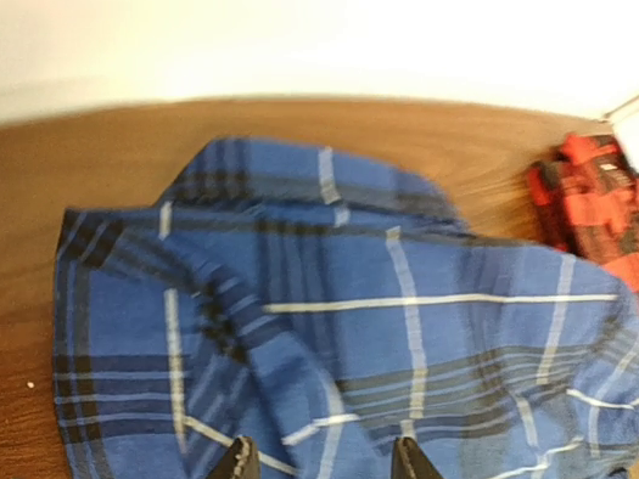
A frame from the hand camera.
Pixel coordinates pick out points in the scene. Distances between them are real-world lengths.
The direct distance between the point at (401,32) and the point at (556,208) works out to 19.4 centimeters.
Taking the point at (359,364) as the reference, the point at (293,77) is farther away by 6.8 centimeters.
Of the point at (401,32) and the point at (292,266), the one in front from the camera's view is the point at (292,266).
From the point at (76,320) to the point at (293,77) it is 20.1 centimeters.
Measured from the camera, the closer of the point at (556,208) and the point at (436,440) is the point at (436,440).
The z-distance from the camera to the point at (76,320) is 14.7 centimeters.
